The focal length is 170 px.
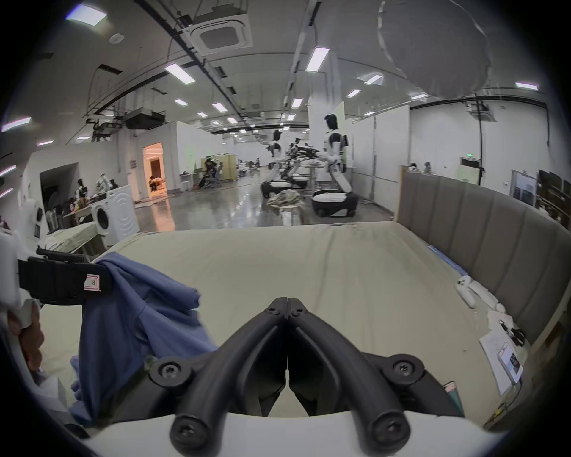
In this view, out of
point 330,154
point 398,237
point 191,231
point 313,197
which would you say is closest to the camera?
point 398,237

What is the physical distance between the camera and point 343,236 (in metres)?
0.843

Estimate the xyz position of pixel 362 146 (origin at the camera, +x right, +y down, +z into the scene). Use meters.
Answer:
(1.685, -1.796, 3.192)

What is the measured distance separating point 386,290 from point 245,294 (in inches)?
17.32

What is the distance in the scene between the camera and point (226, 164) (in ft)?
22.791

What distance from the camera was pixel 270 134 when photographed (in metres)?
7.148

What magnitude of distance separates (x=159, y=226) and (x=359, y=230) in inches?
122.88

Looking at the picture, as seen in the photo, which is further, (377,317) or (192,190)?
(192,190)

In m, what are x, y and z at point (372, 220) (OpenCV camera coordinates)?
(1.318, -0.123, 2.342)

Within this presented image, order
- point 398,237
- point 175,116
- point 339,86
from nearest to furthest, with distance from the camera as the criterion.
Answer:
1. point 398,237
2. point 339,86
3. point 175,116

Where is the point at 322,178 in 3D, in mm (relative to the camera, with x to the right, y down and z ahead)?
(1240, -1685, 5382)

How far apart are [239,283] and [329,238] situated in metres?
0.493

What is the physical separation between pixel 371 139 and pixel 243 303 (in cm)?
356.0

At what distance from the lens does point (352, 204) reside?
2.374m

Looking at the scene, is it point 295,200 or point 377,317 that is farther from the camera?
point 295,200

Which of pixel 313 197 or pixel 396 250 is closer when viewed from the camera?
pixel 396 250

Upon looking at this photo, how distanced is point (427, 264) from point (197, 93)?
32.172ft

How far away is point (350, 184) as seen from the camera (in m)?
4.084

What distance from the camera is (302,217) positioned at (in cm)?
158.0

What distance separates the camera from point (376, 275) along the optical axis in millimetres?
530

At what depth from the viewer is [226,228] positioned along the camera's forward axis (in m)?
0.990

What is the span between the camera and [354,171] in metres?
3.767

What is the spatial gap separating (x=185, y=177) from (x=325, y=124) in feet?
19.259
